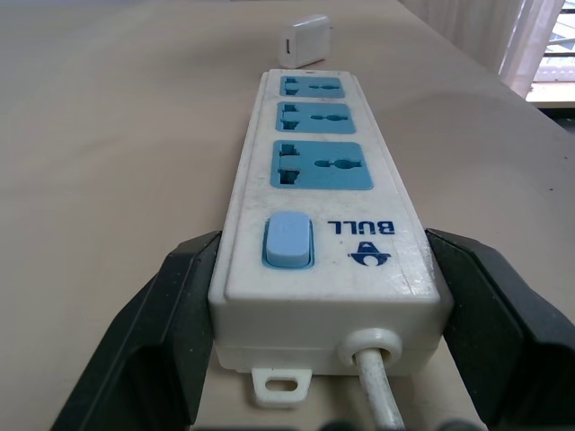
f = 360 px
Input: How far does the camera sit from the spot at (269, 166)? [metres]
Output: about 0.122 metres
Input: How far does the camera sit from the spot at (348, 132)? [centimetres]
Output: about 14.4 centimetres
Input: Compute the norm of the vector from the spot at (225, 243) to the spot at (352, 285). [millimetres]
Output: about 34 millimetres
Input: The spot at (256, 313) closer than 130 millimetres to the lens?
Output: yep
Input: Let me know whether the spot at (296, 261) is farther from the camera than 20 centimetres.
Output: nope
